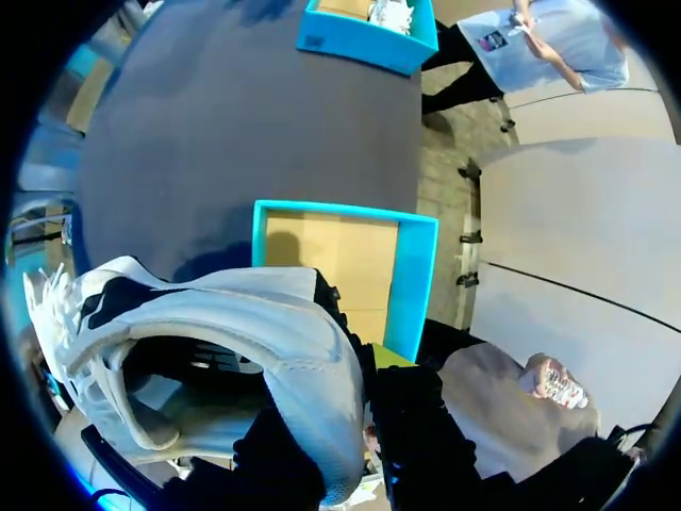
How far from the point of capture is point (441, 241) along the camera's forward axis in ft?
4.945

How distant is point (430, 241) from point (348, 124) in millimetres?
305

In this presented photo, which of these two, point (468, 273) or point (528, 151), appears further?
point (468, 273)

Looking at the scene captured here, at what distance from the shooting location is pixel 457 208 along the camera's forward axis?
4.937 ft

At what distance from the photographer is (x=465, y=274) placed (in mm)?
1651

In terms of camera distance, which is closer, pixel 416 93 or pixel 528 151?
pixel 416 93

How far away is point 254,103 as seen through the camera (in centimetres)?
34.9

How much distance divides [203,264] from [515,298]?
1.612 m

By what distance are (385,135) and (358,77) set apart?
17.2 cm

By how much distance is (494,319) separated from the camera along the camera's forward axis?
1389 millimetres

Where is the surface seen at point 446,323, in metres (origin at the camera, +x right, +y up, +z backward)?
(0.742, -0.500, -1.680)

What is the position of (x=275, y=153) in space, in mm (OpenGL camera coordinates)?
(-161, 216, -391)

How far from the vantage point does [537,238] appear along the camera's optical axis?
3.288ft

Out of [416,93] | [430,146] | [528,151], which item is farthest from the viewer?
[430,146]

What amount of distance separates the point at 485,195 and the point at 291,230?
1.506 m

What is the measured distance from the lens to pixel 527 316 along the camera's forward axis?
1.093 metres

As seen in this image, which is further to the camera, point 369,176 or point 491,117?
point 491,117

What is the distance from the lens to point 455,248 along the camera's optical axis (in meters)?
1.569

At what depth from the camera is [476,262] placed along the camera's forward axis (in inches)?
62.77

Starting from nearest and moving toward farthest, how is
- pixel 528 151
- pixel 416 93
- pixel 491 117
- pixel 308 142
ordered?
1. pixel 308 142
2. pixel 416 93
3. pixel 528 151
4. pixel 491 117

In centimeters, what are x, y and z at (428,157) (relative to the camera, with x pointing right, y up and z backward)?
(49.4, 71.2, -134.8)

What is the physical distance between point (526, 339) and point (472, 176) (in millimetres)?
1234
